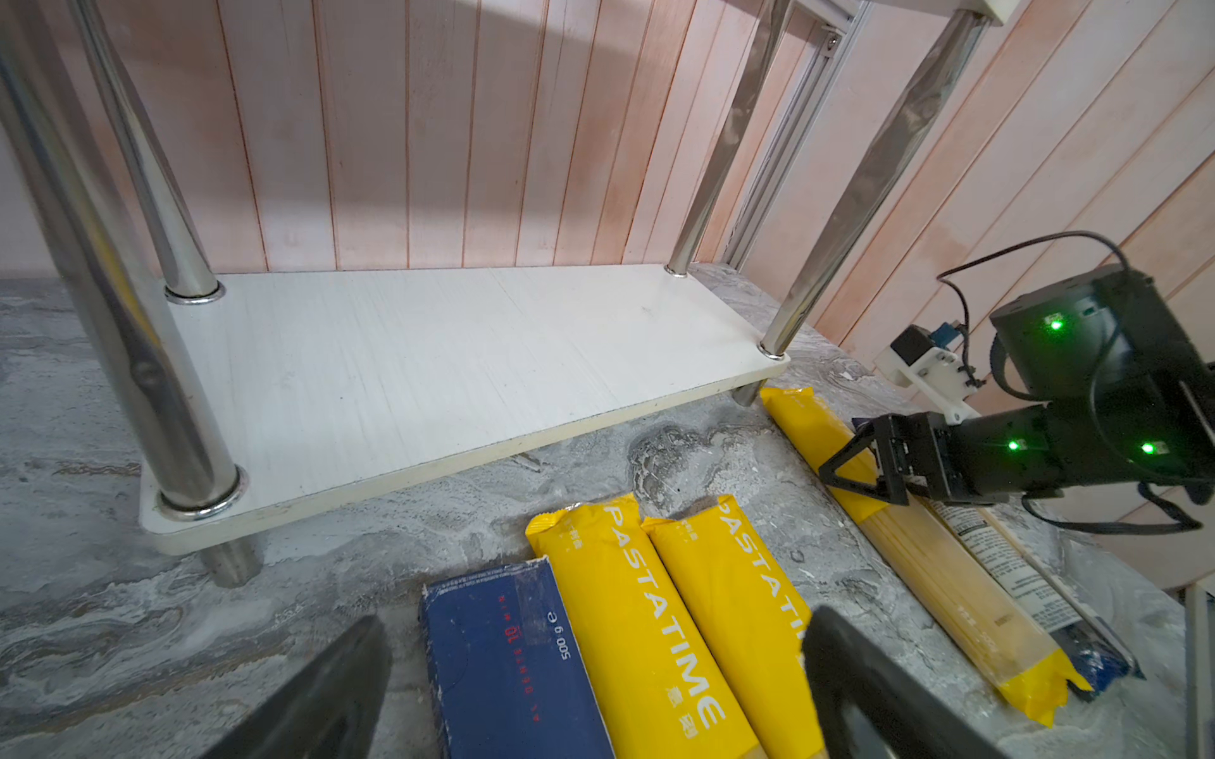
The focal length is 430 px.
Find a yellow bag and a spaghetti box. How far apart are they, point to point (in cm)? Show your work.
Yellow bag: pixel (672, 713), depth ≈ 21.5 cm
Spaghetti box: pixel (516, 704), depth ≈ 18.9 cm
Difference in the image plane ≈ 7.8 cm
Depth difference = 21.5 − 18.9 = 2.6 cm
Straight-line distance = √(difference in the image plane² + depth difference²) = √(7.8² + 2.6²) = 8.2 cm
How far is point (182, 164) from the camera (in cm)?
37.2
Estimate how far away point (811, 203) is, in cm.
73.3
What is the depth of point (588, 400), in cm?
31.3
